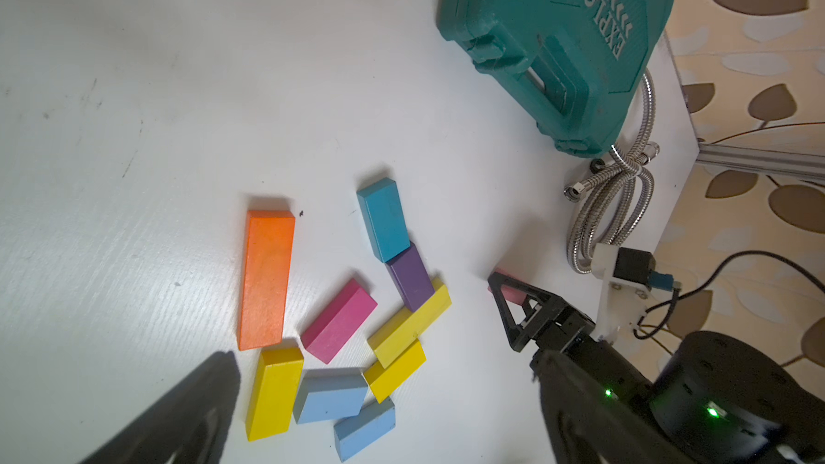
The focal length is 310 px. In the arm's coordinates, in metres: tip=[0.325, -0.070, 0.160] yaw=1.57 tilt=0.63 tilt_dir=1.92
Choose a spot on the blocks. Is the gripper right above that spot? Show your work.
Blocks: pixel (265, 277)
Where the gripper would land: (273, 230)
Offset right in the picture ≈ -0.009 m
Offset up in the picture ≈ -0.031 m
Picture right, in the arm's axes = (cos(yaw), sin(yaw)) = (cos(1.57), sin(1.57)) = (0.001, 1.000)
Picture up, in the arm's axes = (-sin(yaw), cos(yaw)) = (-1.000, 0.001)
Move = offset right × picture right + offset up × picture up = -0.009 × (0.001, 1.000) + (-0.031) × (-1.000, 0.001) = (0.031, -0.009) m
New position = tip + move = (0.325, -0.070) + (0.031, -0.009) = (0.356, -0.079) m
Length of the move = √(0.031² + (-0.009)²) = 0.032 m
Lined up (within 0.02 m)? 0.032 ≥ 0.02, so no
